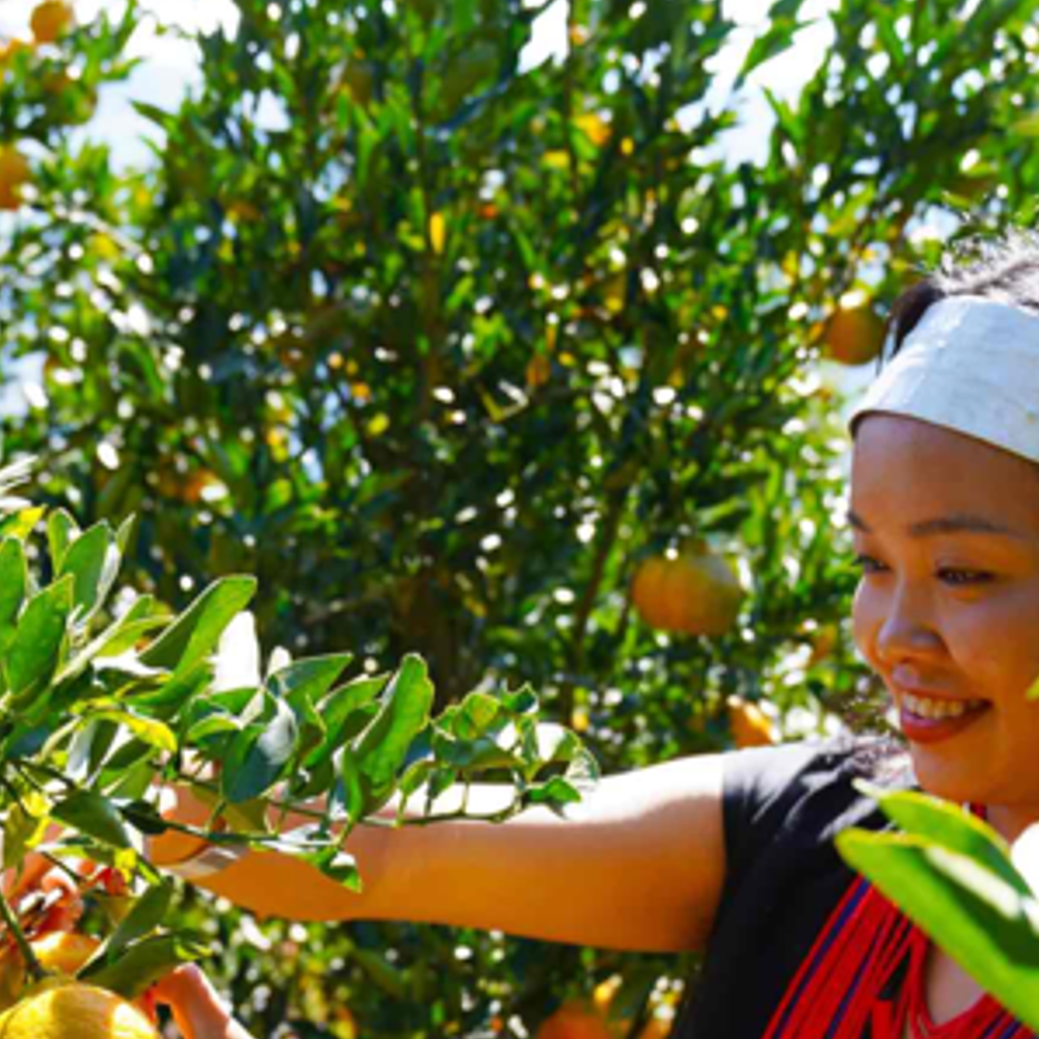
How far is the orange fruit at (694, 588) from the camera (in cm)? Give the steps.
Endpoints: (630, 588), (746, 588)
Real size ≈ 13.0 cm
Size in pixels = 746 - 630 = 116 px
Focal length ≈ 2240 px
Depth = focal length · real size / size in pixels = 2240 · 13.0 / 116 = 251.0 cm
